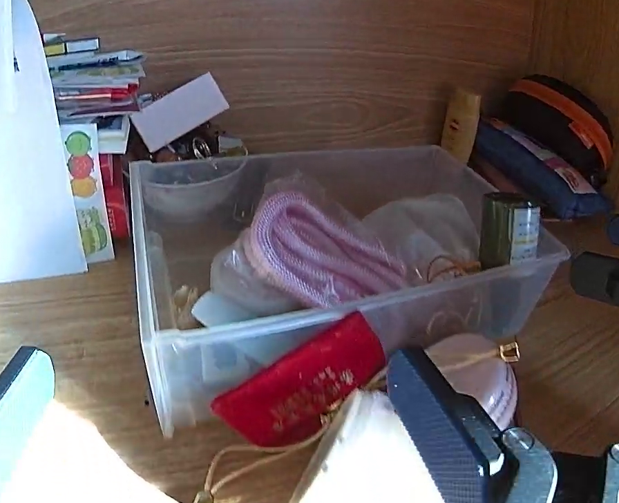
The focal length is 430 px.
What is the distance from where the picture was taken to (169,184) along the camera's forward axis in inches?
11.30

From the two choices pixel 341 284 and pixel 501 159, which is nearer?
pixel 341 284

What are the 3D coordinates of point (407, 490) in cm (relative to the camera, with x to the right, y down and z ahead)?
(3.9, 8.5, 13.4)

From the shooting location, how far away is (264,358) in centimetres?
17.7

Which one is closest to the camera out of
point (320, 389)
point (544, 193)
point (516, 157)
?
point (320, 389)

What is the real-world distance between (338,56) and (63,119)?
275mm

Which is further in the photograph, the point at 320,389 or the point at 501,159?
the point at 501,159

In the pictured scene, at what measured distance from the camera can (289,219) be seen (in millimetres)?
248

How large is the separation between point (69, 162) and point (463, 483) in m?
0.28

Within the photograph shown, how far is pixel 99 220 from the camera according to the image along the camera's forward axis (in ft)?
0.91

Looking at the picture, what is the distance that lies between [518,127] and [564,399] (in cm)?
33.5

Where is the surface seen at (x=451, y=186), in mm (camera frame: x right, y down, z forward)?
(120, -51, 337)

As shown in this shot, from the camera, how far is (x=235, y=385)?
0.605 feet

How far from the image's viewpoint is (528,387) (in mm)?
244

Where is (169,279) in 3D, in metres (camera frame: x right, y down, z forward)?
(-0.096, 0.020, 0.282)

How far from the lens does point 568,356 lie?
267 millimetres

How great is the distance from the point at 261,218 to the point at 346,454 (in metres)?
0.14

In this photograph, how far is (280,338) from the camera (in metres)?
0.17

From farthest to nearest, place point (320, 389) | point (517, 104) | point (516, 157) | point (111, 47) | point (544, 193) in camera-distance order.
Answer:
1. point (517, 104)
2. point (516, 157)
3. point (544, 193)
4. point (111, 47)
5. point (320, 389)

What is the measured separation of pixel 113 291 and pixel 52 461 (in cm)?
13.4

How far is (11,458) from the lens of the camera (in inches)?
2.68

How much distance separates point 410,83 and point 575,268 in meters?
0.34

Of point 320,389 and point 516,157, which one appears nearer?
point 320,389
